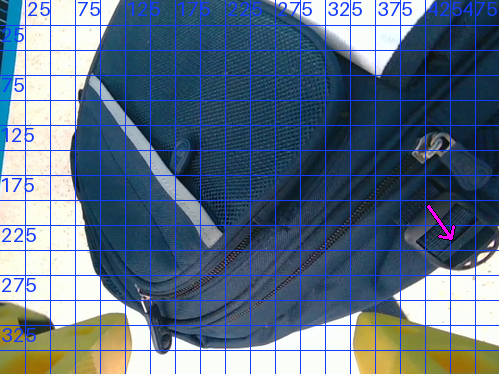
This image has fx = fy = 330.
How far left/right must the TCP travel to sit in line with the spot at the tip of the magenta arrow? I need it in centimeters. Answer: Right by 9.0 centimetres
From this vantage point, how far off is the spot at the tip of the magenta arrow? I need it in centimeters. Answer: 13.9 centimetres
